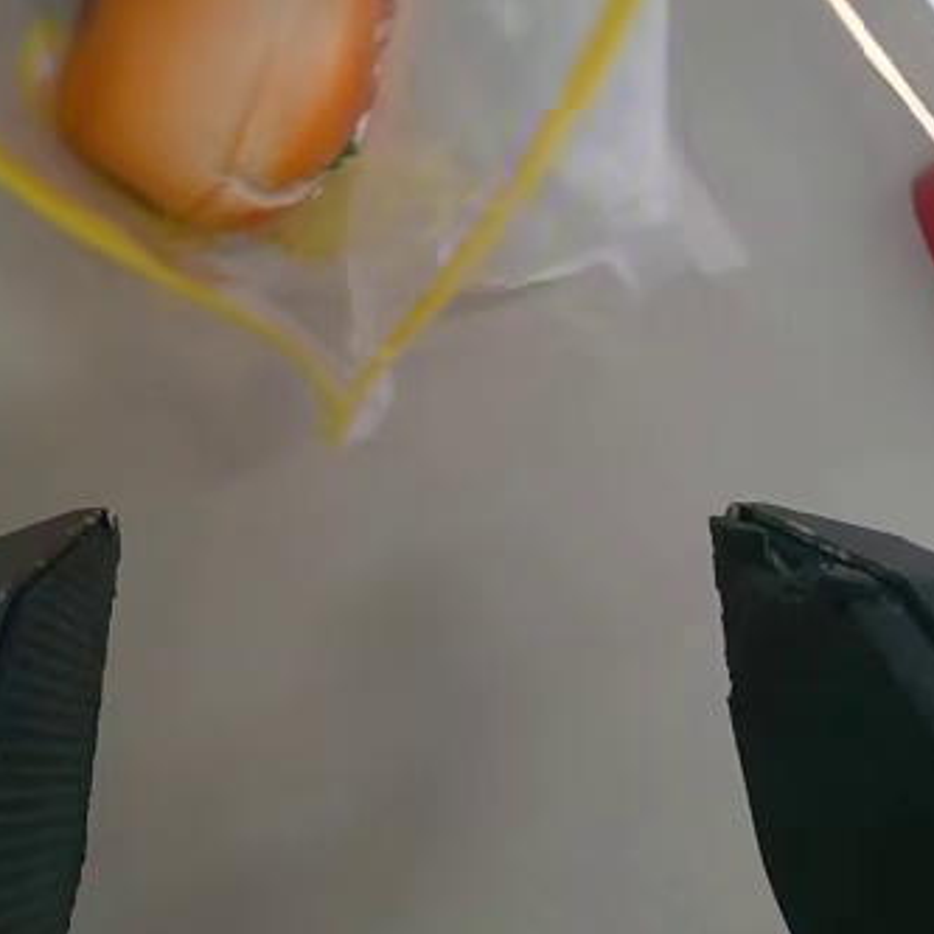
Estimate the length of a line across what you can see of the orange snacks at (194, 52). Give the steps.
Actual size ≈ 4.4 cm
Endpoints: (60, 57), (383, 45)
Size in the image = √((383 − 60)² + (57 − 45)²) = 323 px
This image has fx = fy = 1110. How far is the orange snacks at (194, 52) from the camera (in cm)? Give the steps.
Distance = focal length × actual size ÷ size in the image = 1110 × 4.4 ÷ 323 = 15.1 cm
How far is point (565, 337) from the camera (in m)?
0.214
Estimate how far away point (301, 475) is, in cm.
15.5
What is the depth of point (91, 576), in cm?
9.3
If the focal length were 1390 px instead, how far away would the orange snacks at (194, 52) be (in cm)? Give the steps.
Distance = focal length × actual size ÷ size in the image = 1390 × 4.4 ÷ 323 = 18.9 cm
